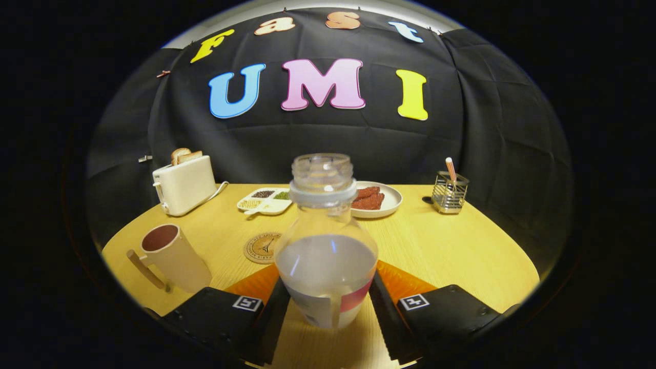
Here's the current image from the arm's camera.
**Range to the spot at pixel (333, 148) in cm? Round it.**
64

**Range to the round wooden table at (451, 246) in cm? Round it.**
23

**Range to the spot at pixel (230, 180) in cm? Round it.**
67

